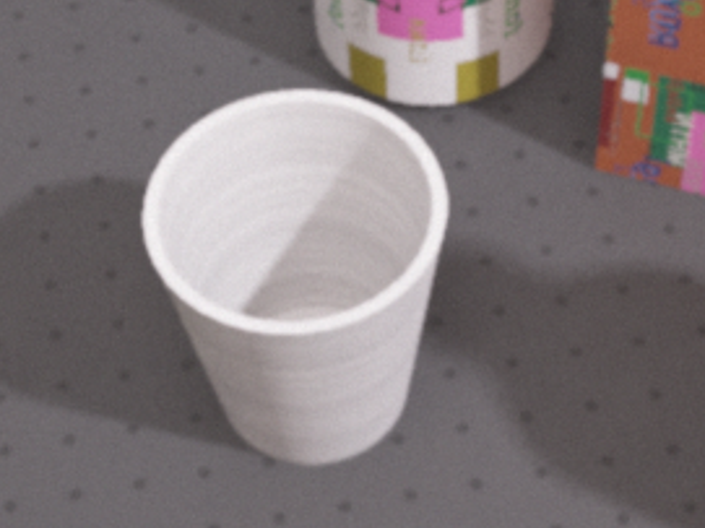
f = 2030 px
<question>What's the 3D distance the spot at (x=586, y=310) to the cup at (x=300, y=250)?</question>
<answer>Around 3.3 inches.</answer>
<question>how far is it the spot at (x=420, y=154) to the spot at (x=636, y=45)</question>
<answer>About 3.2 inches.</answer>
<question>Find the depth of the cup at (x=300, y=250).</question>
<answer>Maybe 21.8 inches.</answer>
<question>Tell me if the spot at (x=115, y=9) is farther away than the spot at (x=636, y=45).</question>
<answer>Yes</answer>
